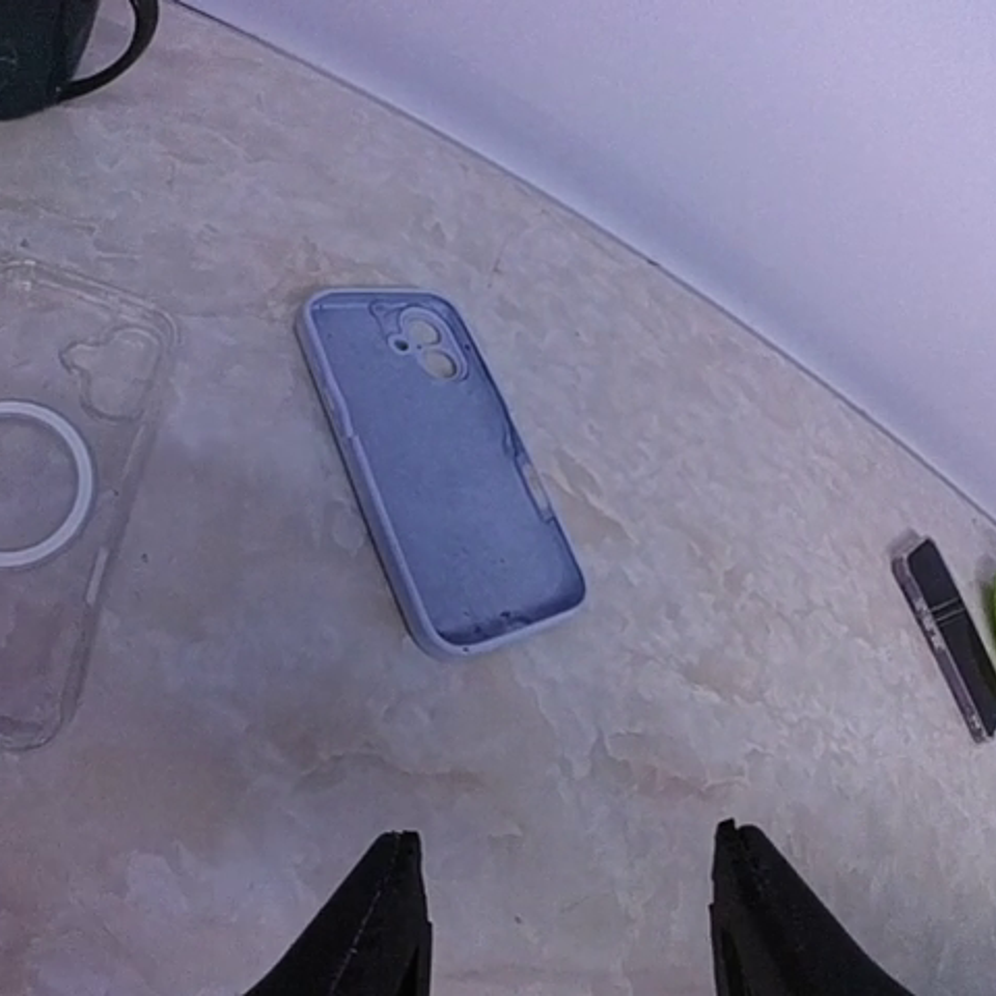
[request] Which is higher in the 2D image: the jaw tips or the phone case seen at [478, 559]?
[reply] the phone case seen at [478, 559]
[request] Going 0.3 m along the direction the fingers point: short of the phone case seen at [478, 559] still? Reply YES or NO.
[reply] NO
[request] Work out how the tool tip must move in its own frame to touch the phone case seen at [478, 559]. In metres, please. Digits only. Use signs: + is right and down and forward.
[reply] [-0.030, 0.048, 0.165]
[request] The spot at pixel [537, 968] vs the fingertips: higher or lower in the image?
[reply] lower
